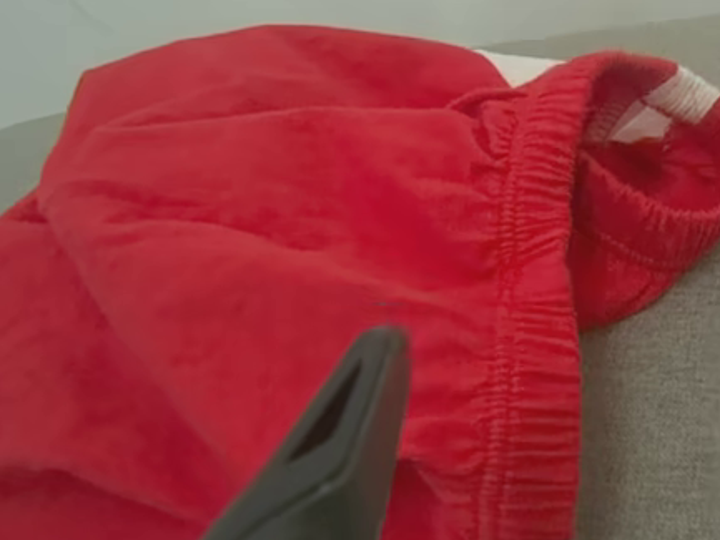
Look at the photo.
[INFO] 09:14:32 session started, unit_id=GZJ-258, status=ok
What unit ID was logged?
The logged unit ID is GZJ-258.
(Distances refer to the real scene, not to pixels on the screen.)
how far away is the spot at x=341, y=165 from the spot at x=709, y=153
0.098 m
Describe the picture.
A red garment with a gathered elastic edge lies on a grey fabric surface, with a dark gripper finger in front of it.
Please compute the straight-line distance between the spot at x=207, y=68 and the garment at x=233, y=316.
0.114 m
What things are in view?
A red garment with white parts, a grey fabric surface, a pale background and a dark gripper tip are in view.
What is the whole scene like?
A wrinkled red piece of clothing is spread over a grey woven surface, with its gathered elastic band toward the right and some white fabric showing at the upper right. A dark gripper finger reaches in from the bottom. The background at the top is plain and pale.
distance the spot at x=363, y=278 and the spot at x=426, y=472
0.046 m
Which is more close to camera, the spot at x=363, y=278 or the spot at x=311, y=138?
The spot at x=363, y=278
